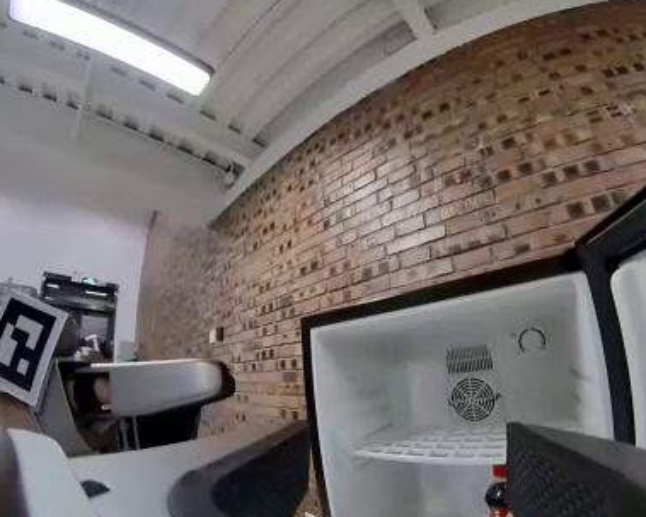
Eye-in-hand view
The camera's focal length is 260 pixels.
Q1. Not the pixel distance, the real one: how far is point (387, 512) from point (171, 272)?
a. 3.715 m b. 1.815 m c. 15.560 m d. 7.603 m
A1. a

Q2. Give the 3D distance separating point (464, 161) and point (590, 145).
a. 0.061 m b. 0.222 m c. 0.116 m d. 0.425 m
A2. d

Q3. camera to point (464, 161) distance pls
a. 0.486 m b. 0.786 m c. 0.300 m
A3. b

Q4. Is point (590, 145) less than 0.2 m out from the lens?
a. No b. Yes
A4. a

Q5. I'm wondering how far point (208, 333) is from point (317, 398).
a. 1.928 m b. 3.378 m
A5. a

Q6. I'd like to know which is nearer the camera: point (171, 272) or point (208, 333).
a. point (171, 272) b. point (208, 333)
A6. b

Q7. From where this photo was taken, how far away is point (317, 398)?
a. 0.646 m b. 0.201 m c. 0.360 m d. 1.158 m
A7. c

Q8. Which has the lower depth value, point (387, 512) or point (244, 226)?
a. point (387, 512) b. point (244, 226)
A8. a

